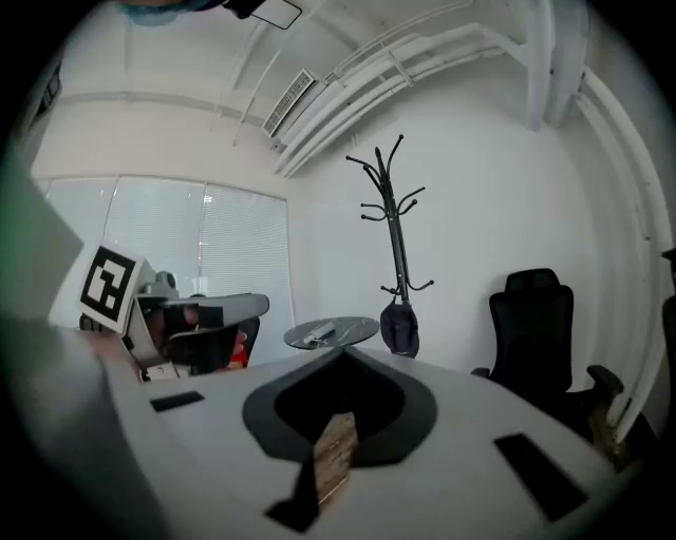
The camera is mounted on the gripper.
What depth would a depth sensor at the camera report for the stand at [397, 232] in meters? 0.65 m from the camera.
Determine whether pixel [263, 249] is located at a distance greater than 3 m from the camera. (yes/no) no
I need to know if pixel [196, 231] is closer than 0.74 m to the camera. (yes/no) no
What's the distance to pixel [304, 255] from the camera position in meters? Somewhere near 2.18 m.
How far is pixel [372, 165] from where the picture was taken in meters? About 1.49 m.
